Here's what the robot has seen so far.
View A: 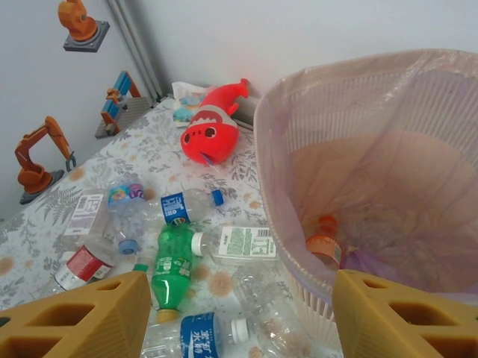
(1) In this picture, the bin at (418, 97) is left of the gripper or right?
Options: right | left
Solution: right
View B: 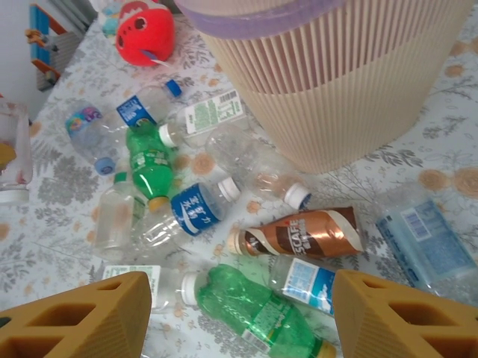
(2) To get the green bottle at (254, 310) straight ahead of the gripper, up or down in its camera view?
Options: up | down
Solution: down
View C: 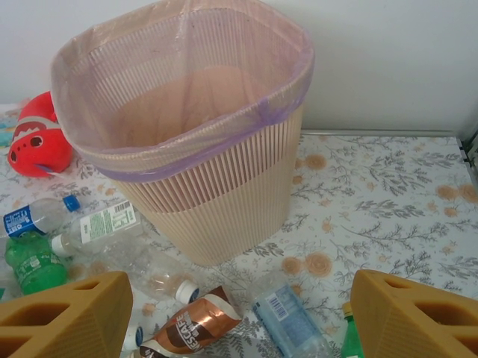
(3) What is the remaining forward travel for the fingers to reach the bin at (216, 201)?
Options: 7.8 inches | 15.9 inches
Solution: 7.8 inches
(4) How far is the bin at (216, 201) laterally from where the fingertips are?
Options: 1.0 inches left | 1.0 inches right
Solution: 1.0 inches left
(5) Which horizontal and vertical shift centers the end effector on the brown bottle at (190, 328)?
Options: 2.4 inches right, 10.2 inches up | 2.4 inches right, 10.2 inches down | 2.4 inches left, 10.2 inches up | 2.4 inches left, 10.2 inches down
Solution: 2.4 inches left, 10.2 inches down
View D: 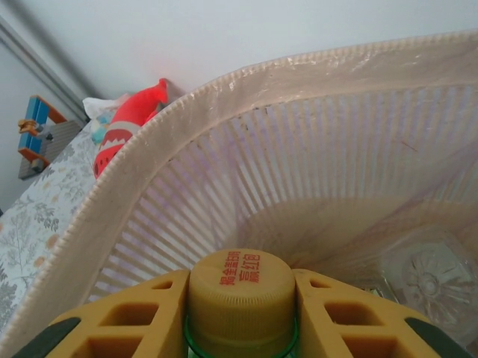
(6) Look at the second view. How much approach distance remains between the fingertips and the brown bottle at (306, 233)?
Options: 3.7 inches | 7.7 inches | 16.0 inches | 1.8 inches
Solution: 7.7 inches
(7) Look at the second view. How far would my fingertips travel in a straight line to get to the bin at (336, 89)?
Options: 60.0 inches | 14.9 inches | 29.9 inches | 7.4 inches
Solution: 7.4 inches
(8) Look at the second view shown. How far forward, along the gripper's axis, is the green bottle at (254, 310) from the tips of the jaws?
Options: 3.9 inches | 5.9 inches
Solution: 5.9 inches
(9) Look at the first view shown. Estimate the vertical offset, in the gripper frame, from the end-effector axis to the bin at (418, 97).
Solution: 0.3 inches up.
